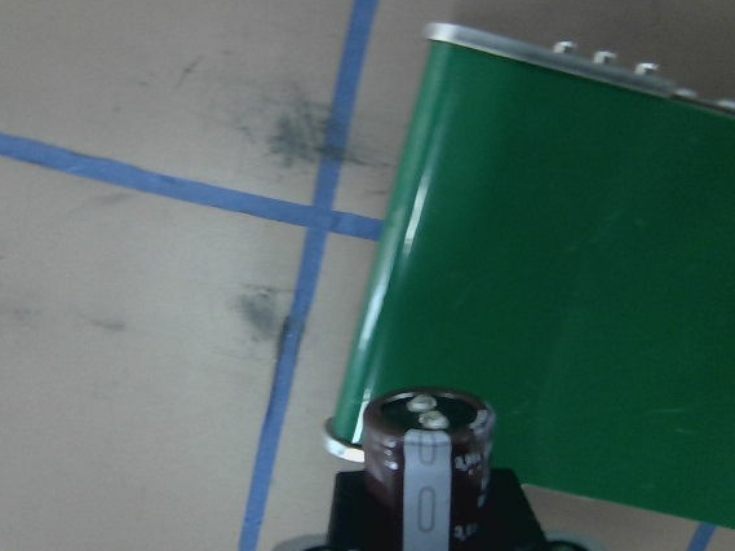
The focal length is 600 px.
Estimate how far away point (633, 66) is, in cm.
25.9
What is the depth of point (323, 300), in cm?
29.2
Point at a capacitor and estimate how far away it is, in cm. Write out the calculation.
Position in the image: (426, 440)
Opposite edges: (367, 494), (486, 494)
Apparent size = 486 - 367 = 119 px
Physical size ~ 2.6 cm
Distance = focal length * physical size / apparent size = 600 * 2.6 / 119 = 13.1 cm
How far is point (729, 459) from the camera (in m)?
0.24
